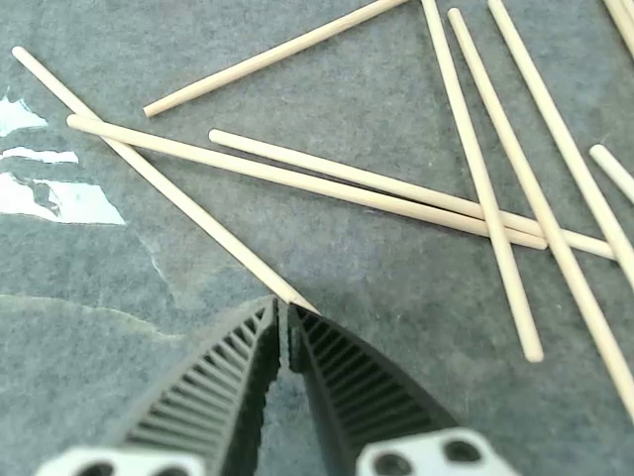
What is the true 3D distance from the point at <584, 446> to the point at <577, 43>?
Answer: about 17.4 cm
I'm trying to tell which is farther from the camera, the point at <52, 348> or the point at <410, 395>.
Answer: the point at <52, 348>
Does the camera see the point at <406, 383> at a greater distance than the point at <383, 94>?
Answer: no
Is the point at <575, 284> located more distant from the camera compared to the point at <577, 43>?
Answer: no
What distance separates the point at <383, 94> from the point at <406, 383>?
Answer: about 14.1 cm
Is the point at <584, 446> in excess of 10 cm from the lens?
Answer: yes
Not the pixel distance, the real one: how far is the point at <575, 284> from the point at <410, 395>?
Answer: about 11.1 cm
